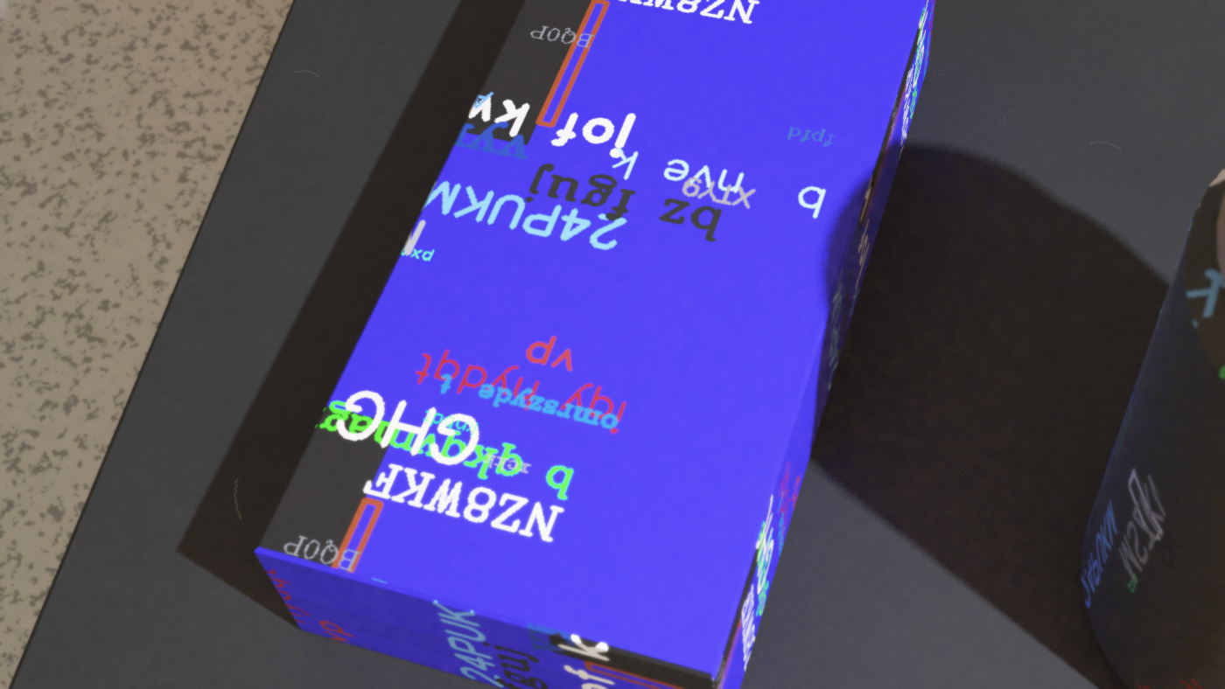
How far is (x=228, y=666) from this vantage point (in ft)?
1.061

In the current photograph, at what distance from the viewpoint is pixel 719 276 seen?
320 mm

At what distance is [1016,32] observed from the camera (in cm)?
39.9

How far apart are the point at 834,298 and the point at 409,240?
87 millimetres

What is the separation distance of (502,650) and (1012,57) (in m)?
0.198

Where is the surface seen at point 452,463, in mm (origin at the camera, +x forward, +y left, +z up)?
(302, 30, -22)

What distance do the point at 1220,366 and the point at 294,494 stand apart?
0.540 feet

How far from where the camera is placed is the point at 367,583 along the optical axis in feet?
0.955

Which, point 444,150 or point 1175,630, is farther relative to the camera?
point 444,150

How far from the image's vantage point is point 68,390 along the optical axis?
1276 mm

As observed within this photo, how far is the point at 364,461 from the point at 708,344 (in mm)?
69

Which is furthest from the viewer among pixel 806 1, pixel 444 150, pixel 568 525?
pixel 444 150

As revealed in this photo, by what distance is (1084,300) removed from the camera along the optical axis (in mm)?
354

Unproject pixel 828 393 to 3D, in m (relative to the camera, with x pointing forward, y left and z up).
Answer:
(0.345, -0.046, -0.010)

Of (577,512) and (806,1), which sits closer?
(577,512)

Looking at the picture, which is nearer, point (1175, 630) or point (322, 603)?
point (1175, 630)

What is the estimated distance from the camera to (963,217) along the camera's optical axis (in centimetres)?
36.9

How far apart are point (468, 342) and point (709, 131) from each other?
0.070 metres

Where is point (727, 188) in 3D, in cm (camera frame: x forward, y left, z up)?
(33.3, -2.4, 3.2)

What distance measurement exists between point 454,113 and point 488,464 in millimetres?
128

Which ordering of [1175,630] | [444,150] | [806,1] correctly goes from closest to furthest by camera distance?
[1175,630]
[806,1]
[444,150]

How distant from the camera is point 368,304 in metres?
0.370

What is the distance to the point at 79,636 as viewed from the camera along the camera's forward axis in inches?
12.99
